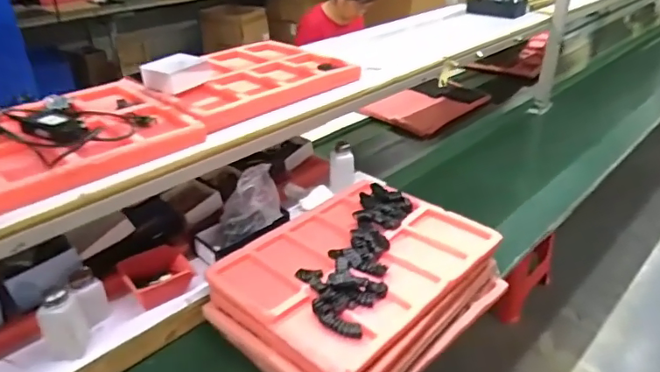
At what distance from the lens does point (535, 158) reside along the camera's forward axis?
1.87 meters

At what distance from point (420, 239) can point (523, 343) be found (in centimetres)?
107.9

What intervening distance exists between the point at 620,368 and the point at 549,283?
390 mm

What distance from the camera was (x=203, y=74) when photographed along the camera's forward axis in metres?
1.11

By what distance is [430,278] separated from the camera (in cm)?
94.8

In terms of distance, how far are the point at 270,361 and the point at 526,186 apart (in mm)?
1337

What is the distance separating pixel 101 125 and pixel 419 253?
25.87 inches

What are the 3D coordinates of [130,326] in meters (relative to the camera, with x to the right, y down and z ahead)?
(-0.372, 0.263, 0.931)

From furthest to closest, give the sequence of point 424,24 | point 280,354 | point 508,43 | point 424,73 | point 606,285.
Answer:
1. point 606,285
2. point 424,24
3. point 508,43
4. point 424,73
5. point 280,354

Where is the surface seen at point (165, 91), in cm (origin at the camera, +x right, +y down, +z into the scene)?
(-34.5, -19.8, 105.0)

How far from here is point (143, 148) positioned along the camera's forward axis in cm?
85.0

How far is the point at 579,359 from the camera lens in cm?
181.1

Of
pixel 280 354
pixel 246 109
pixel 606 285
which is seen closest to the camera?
pixel 280 354

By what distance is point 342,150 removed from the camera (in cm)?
128.3

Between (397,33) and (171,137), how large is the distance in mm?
1156

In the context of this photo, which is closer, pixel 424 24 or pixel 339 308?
pixel 339 308

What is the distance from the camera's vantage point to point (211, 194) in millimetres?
1172

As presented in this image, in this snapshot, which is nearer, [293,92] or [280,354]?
[280,354]

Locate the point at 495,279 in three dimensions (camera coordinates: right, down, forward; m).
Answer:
(0.350, 0.199, 1.066)

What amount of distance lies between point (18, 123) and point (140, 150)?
23.1 cm

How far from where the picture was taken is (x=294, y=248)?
1.02 meters

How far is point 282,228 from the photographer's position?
1.08 m
